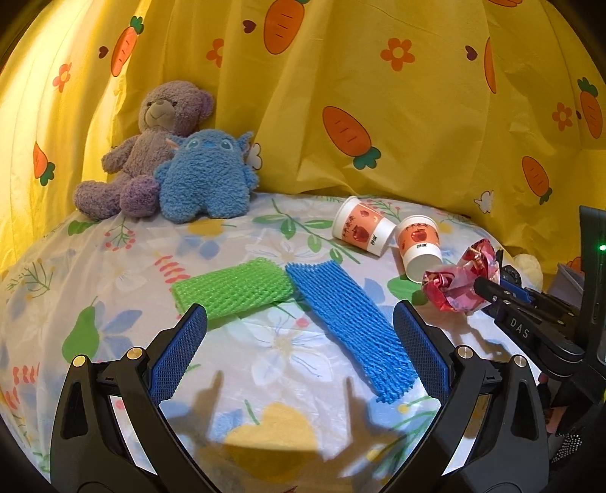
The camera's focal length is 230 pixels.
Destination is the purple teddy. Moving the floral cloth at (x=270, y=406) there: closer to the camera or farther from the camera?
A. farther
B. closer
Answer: A. farther
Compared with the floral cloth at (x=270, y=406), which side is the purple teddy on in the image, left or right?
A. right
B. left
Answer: B. left
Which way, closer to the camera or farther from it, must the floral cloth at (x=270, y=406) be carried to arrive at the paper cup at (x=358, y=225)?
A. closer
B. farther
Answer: B. farther
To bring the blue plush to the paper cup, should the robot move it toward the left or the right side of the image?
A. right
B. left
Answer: A. right
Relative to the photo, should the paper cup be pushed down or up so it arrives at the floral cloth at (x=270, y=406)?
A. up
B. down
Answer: B. down
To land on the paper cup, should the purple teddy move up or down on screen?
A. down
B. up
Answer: A. down
